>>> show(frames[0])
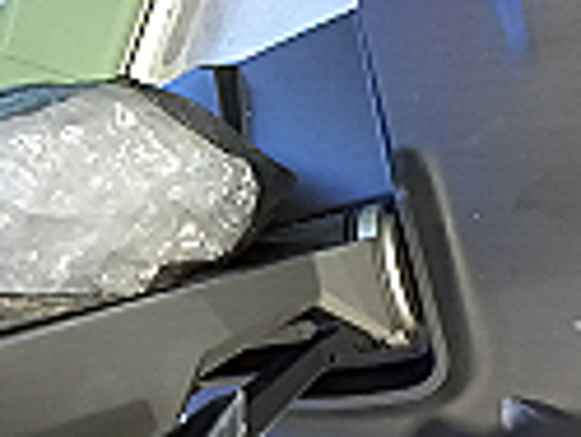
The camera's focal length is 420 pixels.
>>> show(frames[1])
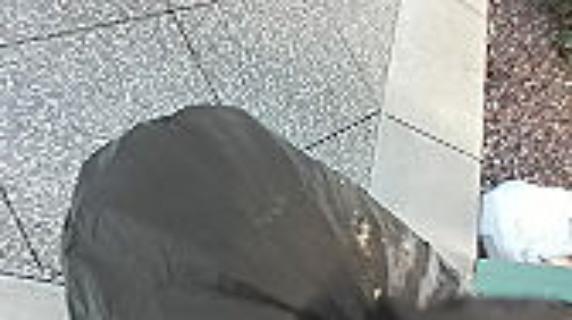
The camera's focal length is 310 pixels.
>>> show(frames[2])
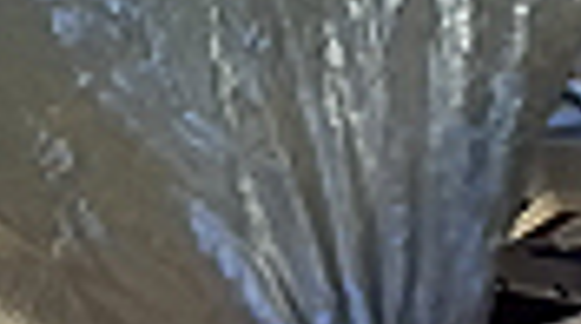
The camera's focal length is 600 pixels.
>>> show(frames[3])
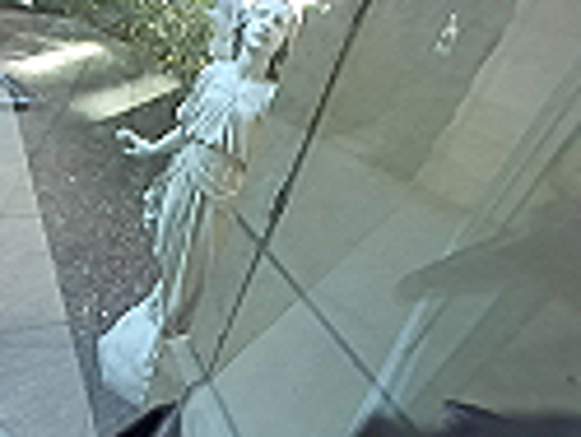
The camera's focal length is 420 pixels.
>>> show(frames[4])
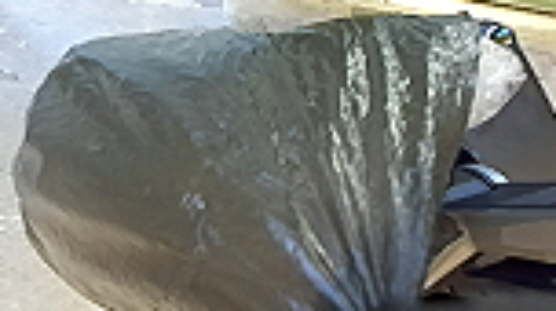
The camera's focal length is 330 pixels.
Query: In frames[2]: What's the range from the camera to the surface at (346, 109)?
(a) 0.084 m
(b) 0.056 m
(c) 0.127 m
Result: (c) 0.127 m
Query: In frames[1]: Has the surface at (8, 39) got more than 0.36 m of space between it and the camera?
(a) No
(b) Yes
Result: (b) Yes
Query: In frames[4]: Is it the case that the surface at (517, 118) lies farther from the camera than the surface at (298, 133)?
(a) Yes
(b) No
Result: (a) Yes
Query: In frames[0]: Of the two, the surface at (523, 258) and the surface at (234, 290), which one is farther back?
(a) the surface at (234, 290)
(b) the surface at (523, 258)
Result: (b) the surface at (523, 258)
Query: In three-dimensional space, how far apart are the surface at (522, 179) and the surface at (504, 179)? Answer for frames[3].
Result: 0.007 m.
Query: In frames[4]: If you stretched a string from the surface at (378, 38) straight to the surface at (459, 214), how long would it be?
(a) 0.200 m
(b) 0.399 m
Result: (a) 0.200 m
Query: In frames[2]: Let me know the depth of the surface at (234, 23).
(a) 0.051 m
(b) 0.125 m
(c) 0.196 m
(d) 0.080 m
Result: (b) 0.125 m
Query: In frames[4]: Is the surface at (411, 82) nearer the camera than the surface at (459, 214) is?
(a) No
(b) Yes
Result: (b) Yes
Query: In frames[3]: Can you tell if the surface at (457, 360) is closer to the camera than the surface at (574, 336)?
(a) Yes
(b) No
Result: (b) No
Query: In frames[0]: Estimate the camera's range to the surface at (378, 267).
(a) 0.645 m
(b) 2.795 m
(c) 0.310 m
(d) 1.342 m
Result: (c) 0.310 m
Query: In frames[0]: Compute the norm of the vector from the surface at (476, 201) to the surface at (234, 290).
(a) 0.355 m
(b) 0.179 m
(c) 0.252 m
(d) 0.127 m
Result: (c) 0.252 m
